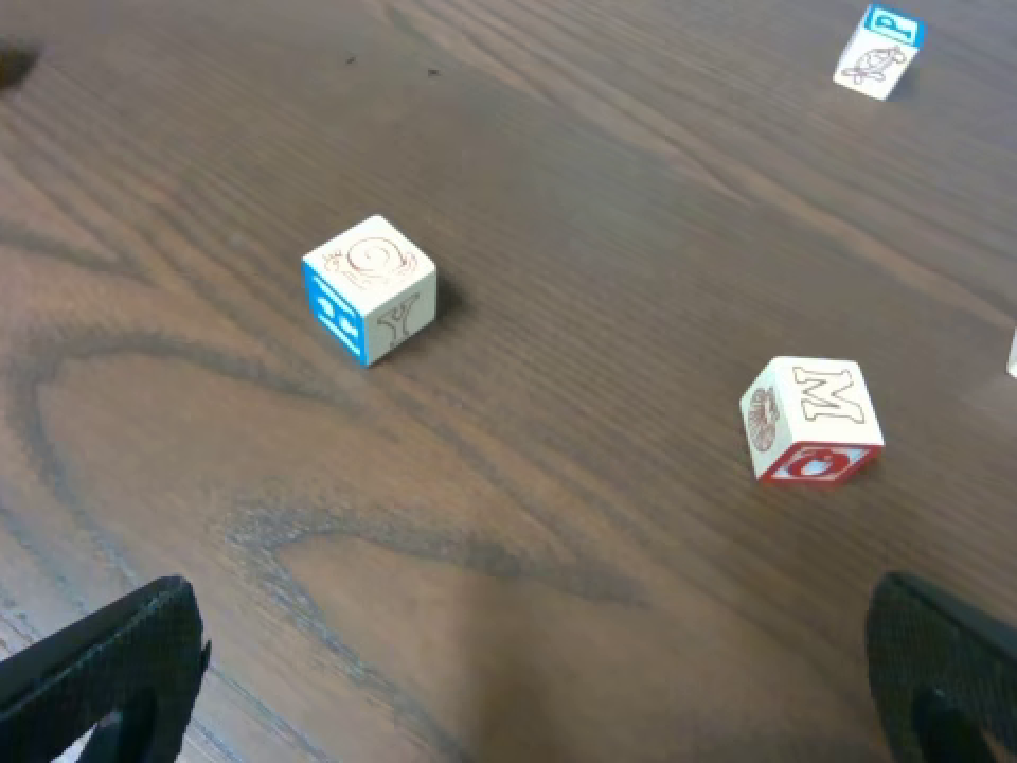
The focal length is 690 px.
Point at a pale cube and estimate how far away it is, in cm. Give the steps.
Pixel: (367, 272)
Endpoints: (321, 321), (423, 252)
Apparent span = √((423 - 321)² + (321 - 252)²) = 123 px
Real span ≈ 4.0 cm
Depth = focal length · real span / apparent span = 690 · 4.0 / 123 = 22.4 cm
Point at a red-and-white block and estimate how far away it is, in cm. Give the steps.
Pixel: (814, 435)
Endpoints: (744, 419), (876, 419)
Apparent span = 876 - 744 = 132 px
Real span ≈ 3.9 cm
Depth = focal length · real span / apparent span = 690 · 3.9 / 132 = 20.4 cm
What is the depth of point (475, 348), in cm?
23.7
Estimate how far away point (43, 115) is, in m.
0.269
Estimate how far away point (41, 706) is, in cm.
7.0
